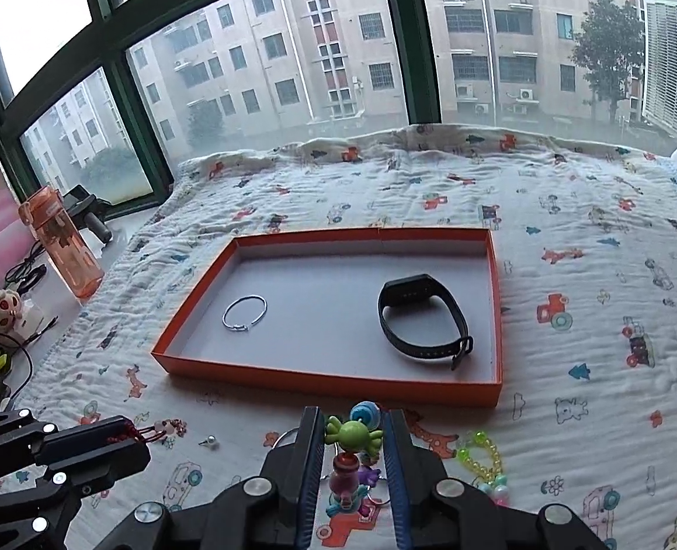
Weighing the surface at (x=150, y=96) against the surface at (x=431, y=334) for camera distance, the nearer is the surface at (x=431, y=334).
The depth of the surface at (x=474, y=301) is 30.5cm.
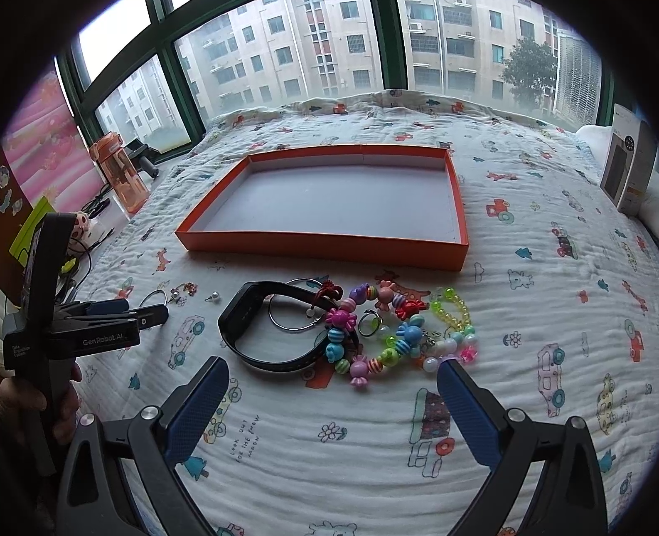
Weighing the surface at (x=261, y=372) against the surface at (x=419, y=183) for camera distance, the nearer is the surface at (x=261, y=372).
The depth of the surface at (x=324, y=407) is 13.9cm.
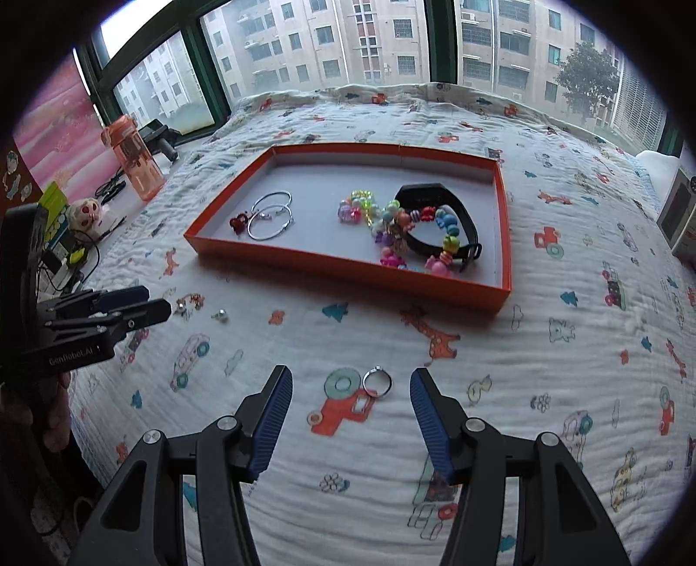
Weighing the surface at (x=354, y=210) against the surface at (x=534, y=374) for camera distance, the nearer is the surface at (x=534, y=374).
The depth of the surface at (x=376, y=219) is 23.8cm.
